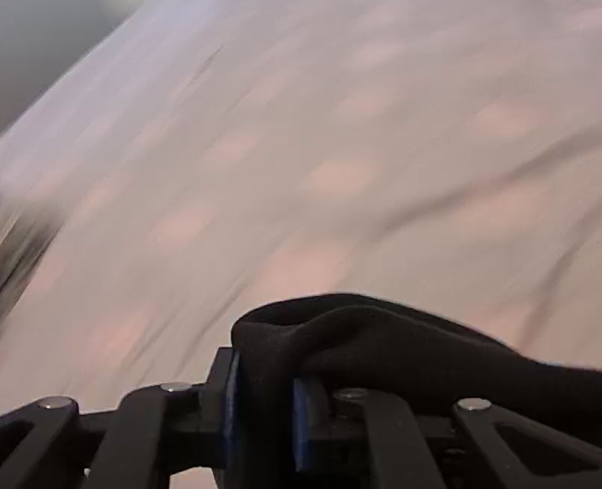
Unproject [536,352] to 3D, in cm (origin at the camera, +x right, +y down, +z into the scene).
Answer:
(16.0, 7.3, 35.4)

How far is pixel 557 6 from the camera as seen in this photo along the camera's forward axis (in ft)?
2.365

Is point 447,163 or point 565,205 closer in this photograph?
point 565,205

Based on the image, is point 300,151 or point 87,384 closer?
point 87,384

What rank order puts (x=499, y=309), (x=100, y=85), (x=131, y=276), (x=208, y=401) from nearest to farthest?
(x=208, y=401) → (x=499, y=309) → (x=131, y=276) → (x=100, y=85)

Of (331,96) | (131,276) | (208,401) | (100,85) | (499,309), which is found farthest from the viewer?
(100,85)

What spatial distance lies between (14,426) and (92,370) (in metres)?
0.434

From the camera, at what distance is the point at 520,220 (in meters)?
0.448

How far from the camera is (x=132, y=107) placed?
953 mm

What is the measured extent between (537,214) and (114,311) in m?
0.403

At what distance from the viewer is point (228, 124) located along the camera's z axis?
76.2 centimetres

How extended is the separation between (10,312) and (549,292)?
55.9cm

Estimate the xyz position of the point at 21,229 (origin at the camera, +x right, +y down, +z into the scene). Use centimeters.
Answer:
(-34.6, -1.8, 64.1)

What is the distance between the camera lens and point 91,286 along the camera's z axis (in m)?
0.581

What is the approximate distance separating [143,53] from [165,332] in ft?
3.023

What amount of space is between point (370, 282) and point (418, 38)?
0.475m

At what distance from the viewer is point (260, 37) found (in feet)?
3.284

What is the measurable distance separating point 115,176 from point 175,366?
40.2 cm

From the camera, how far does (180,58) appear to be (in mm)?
1077

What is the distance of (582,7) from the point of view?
0.698m

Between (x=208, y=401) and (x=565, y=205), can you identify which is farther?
(x=565, y=205)

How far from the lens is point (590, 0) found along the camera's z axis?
2.322 feet

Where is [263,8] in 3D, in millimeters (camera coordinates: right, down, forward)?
(-76, -509, 1142)
